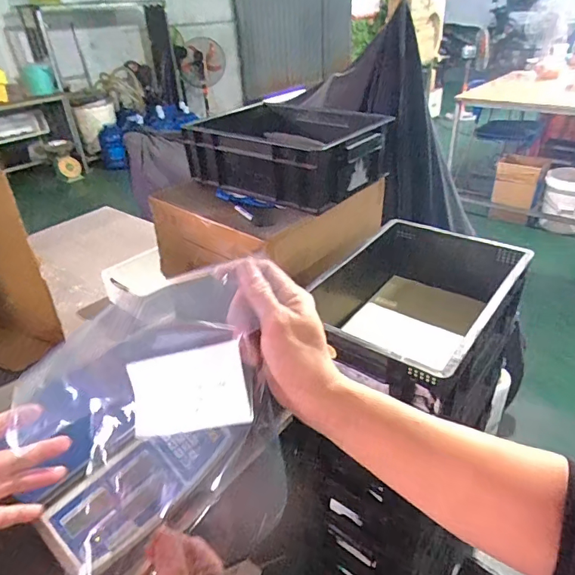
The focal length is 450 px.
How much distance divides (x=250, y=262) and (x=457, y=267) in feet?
1.980

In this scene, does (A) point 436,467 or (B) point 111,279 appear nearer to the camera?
(A) point 436,467

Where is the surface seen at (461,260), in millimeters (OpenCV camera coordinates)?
(322, -49, 826)

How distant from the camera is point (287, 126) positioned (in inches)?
38.43

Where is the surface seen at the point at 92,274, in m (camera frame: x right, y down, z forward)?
(-0.619, -0.043, 1.423)

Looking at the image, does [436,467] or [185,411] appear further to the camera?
[185,411]

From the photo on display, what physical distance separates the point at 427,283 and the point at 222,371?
0.626 m

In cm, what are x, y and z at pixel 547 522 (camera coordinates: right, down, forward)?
(16.9, 15.3, 29.1)

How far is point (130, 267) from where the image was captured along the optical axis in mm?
1085

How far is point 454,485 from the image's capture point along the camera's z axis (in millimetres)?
306

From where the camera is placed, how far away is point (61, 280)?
48.69 inches

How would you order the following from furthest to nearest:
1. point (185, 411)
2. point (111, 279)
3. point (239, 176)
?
point (111, 279) > point (239, 176) > point (185, 411)

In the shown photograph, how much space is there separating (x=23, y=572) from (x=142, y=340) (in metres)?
0.439

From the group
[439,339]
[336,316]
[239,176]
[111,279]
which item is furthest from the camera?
[111,279]

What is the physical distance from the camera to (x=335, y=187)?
78.6cm

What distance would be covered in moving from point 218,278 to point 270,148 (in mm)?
458

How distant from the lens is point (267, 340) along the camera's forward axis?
1.070ft

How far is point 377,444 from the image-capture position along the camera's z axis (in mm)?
318

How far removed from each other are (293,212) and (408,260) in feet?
0.792

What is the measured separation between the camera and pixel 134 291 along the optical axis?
1037mm

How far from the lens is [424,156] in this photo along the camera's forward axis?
44.81 inches

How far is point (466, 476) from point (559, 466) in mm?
70

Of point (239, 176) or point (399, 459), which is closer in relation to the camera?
point (399, 459)
